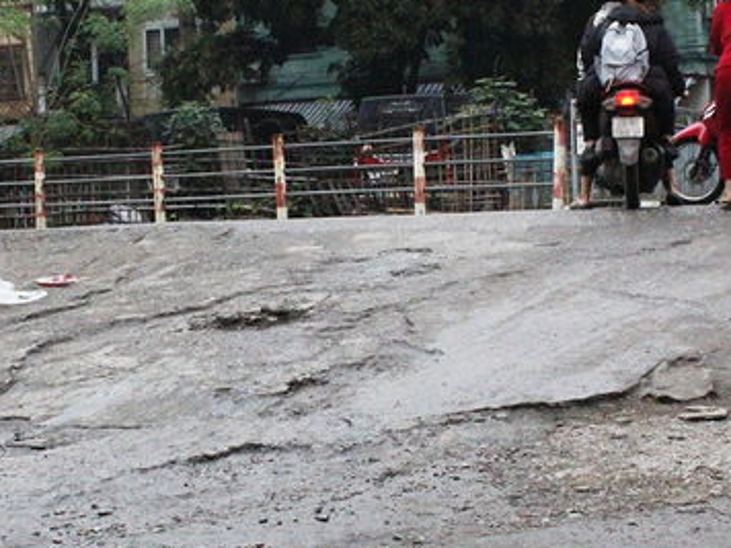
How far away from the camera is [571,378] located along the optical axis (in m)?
6.53

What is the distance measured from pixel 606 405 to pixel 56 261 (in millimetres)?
6422

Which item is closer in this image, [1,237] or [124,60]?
[1,237]

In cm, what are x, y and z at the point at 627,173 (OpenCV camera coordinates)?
(195, -75, 1080)

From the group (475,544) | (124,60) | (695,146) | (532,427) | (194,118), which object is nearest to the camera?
(475,544)

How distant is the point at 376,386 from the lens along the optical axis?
22.4 feet

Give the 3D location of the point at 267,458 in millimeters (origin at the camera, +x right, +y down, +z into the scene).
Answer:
(-407, 771, 5955)

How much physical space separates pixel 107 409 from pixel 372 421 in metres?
1.47

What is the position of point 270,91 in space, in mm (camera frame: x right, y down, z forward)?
(-2514, -4802, 37811)

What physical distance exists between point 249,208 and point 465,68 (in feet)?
44.5

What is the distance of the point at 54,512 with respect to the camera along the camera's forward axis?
5283 mm

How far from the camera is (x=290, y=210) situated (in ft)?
65.0

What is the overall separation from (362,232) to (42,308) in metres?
2.74

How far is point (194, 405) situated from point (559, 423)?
6.06 ft

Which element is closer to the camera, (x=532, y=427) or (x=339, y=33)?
(x=532, y=427)

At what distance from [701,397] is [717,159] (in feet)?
18.3

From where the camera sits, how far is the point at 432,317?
803 centimetres

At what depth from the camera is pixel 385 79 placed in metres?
32.9

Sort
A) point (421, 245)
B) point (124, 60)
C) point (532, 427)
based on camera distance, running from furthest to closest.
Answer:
point (124, 60) > point (421, 245) > point (532, 427)

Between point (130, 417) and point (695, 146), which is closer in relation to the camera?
point (130, 417)

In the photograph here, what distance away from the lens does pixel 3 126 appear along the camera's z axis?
31.8 meters

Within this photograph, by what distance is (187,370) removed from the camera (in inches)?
294

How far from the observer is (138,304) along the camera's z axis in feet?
30.4
